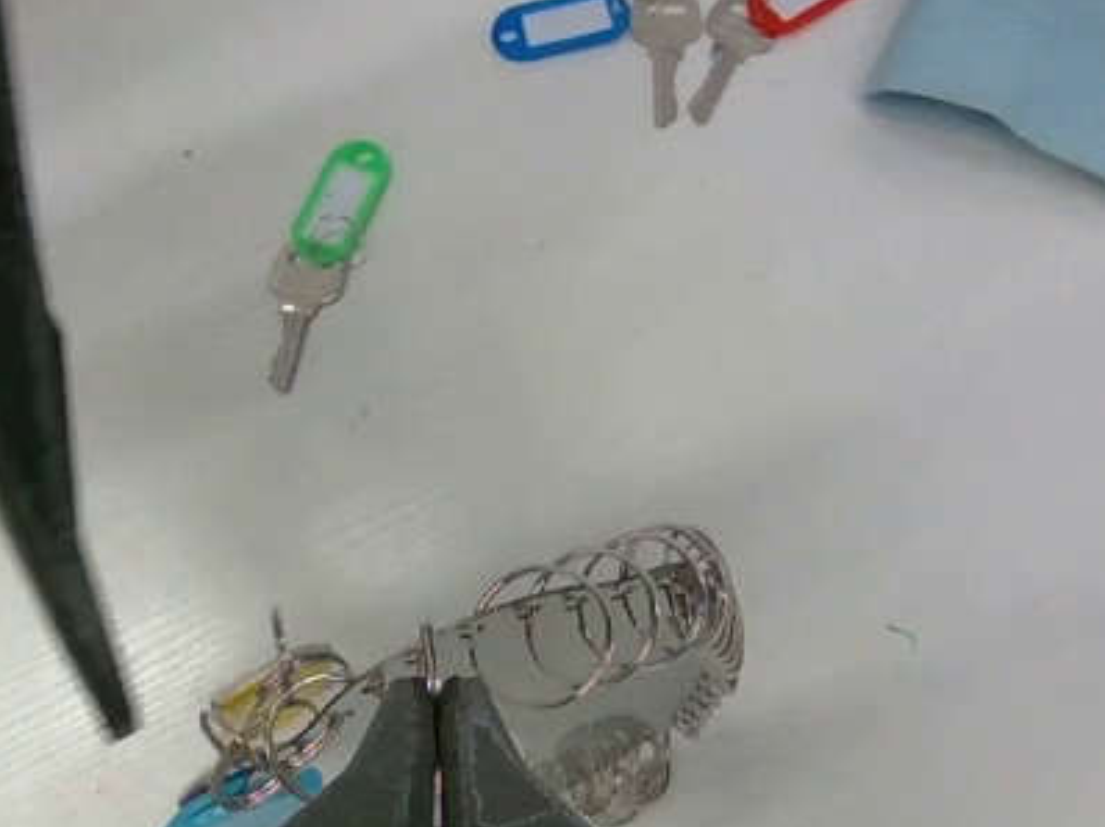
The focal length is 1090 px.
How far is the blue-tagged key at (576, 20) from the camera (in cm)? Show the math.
Actual span ≈ 4.9 cm
Opposite edges: (492, 40), (630, 8)
Apparent span = sqrt((630 - 492)^2 + (40 - 8)^2) = 142 px
Depth = focal length * actual span / apparent span = 1090 * 4.9 / 142 = 37.6 cm
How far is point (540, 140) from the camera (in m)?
0.36
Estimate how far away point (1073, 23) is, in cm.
32.7
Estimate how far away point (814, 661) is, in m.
0.32
